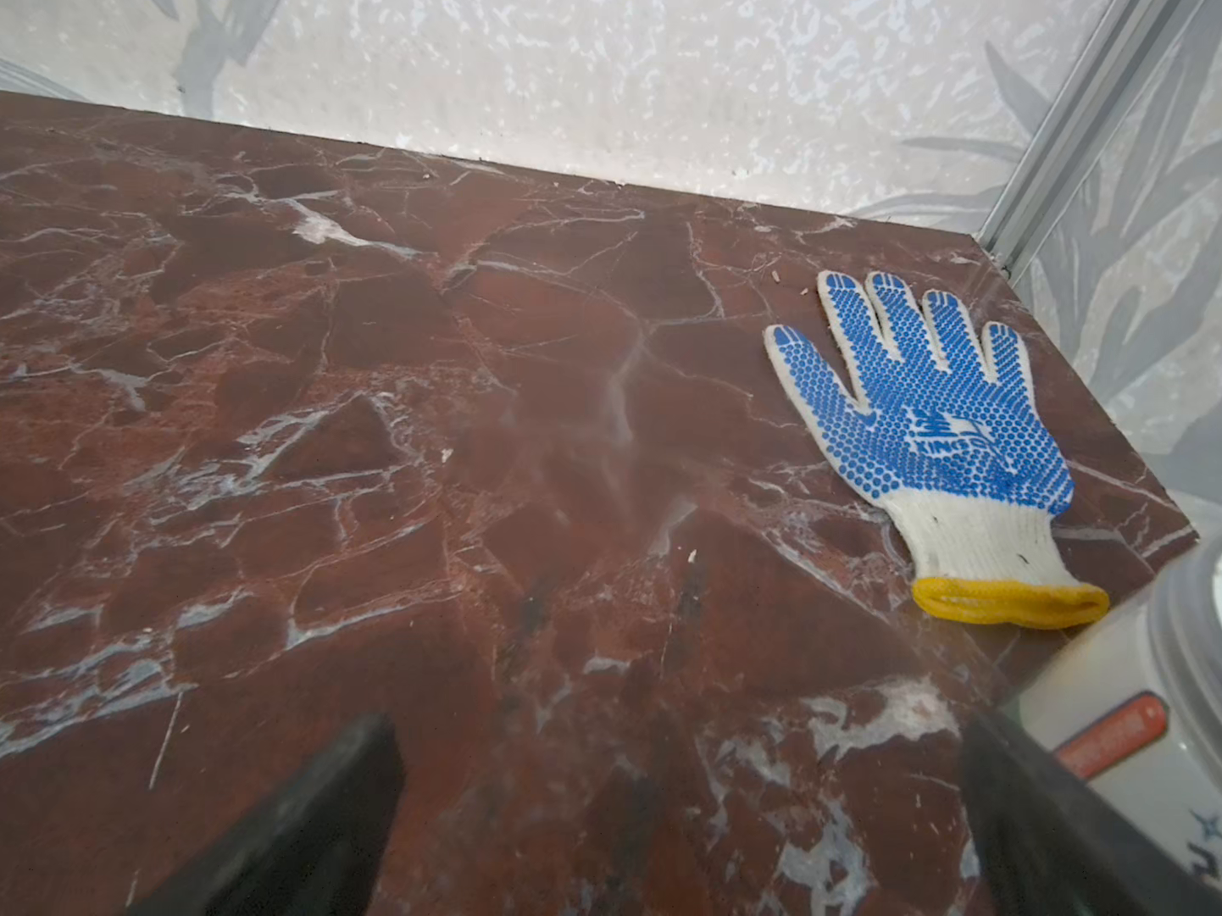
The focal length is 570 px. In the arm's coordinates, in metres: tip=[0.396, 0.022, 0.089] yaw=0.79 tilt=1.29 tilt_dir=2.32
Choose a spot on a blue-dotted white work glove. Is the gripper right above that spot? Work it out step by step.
Blue-dotted white work glove: at (939, 444)
Going straight down, the gripper lands at: (617, 859)
Error right in the picture ≈ 0.141 m
Error up in the picture ≈ 0.152 m
Picture right, in the arm's axes = (cos(yaw), sin(yaw)) = (cos(0.79), sin(0.79)) = (0.704, 0.710)
Picture up, in the arm's axes = (-sin(yaw), cos(yaw)) = (-0.710, 0.704)
Move = error right · picture right + error up · picture up = 0.141 · (0.704, 0.710) + 0.152 · (-0.710, 0.704) = (-0.009, 0.207) m
Goal = tip + move = (0.396, 0.022) + (-0.009, 0.207) = (0.387, 0.229) m
Length of the move = √((-0.009)² + 0.207²) = 0.207 m
Lined up (within 0.02 m)? 0.207 ≥ 0.02, so no
